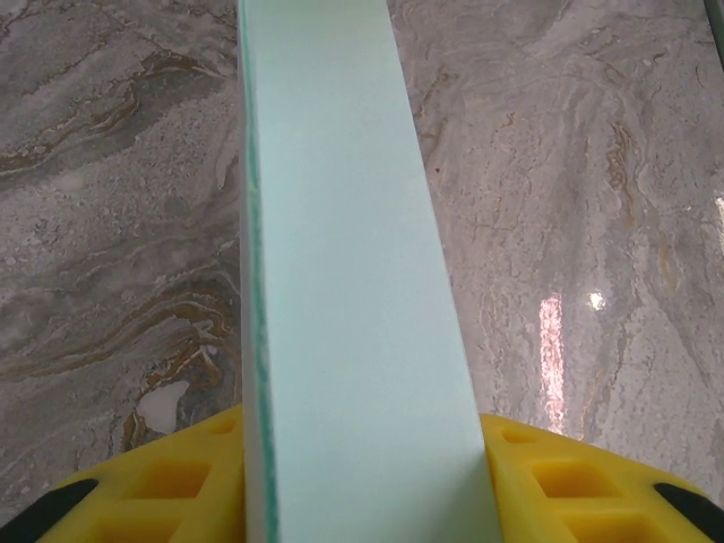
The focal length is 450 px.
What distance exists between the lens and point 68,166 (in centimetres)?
22.7

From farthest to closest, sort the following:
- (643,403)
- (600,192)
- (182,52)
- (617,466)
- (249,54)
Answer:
(182,52), (600,192), (643,403), (249,54), (617,466)

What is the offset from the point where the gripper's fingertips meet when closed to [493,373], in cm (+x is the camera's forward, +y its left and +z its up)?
(10.5, -5.5, -1.0)

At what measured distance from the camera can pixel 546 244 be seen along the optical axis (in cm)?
22.9

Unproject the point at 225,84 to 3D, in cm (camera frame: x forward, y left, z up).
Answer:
(25.9, 8.3, 11.0)

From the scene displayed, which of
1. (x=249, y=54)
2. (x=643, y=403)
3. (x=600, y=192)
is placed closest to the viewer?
(x=249, y=54)

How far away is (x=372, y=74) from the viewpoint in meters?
0.113

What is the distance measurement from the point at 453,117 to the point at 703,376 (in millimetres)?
185

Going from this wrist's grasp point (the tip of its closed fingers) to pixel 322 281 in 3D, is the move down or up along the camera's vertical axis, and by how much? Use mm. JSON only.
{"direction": "up", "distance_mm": 33}

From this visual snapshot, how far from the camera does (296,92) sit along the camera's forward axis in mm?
105

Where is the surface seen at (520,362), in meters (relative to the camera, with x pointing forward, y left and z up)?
(0.201, -0.070, -0.041)

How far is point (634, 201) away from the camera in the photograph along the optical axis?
24.6 centimetres

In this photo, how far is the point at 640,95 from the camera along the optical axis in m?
0.283

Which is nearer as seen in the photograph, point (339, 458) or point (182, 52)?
point (339, 458)

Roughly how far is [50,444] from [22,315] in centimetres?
5.9

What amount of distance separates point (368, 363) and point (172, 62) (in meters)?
0.261

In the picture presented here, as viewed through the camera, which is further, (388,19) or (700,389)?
(700,389)

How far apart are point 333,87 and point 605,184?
201 mm

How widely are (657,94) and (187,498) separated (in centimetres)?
34.1

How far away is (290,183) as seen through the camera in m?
0.093

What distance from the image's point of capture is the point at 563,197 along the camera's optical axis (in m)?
0.243

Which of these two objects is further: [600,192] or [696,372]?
[600,192]

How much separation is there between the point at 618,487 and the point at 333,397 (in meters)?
0.045

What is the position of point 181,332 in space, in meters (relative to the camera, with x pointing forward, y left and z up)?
(0.195, 0.082, -0.026)

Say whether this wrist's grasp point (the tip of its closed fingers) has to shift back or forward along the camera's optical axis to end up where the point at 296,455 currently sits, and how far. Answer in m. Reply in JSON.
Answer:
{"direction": "back", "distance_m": 0.024}

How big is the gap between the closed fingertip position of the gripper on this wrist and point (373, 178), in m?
0.056

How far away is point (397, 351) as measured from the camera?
0.080 m
